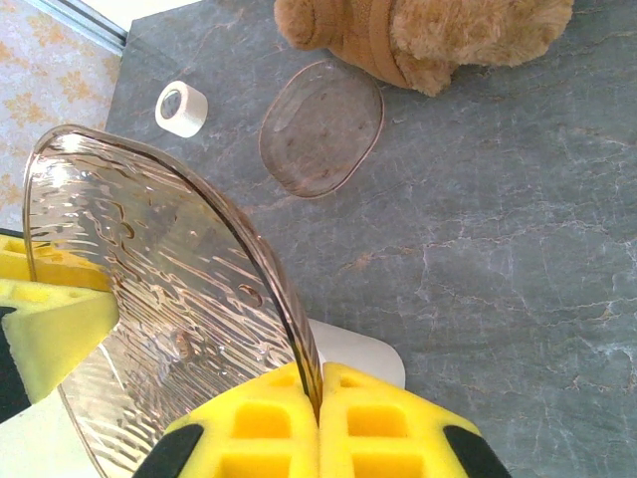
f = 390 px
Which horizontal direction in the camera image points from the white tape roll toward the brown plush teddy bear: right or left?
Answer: right
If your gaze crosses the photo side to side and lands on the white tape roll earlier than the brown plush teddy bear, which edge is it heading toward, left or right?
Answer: right
